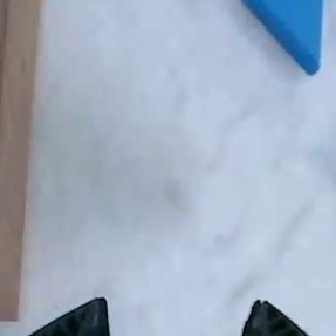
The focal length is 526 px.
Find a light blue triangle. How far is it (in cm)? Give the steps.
Position in the image: (289, 6)
Opposite edges: (250, 10), (322, 14)
Apparent size = √((322 - 250)² + (14 - 10)²) = 72 px
True size ≈ 2.1 cm
Depth = focal length × true size / apparent size = 526 × 2.1 / 72 = 15.3 cm
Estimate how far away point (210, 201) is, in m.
0.164
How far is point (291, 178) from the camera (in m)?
0.165
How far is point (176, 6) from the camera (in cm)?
16.2
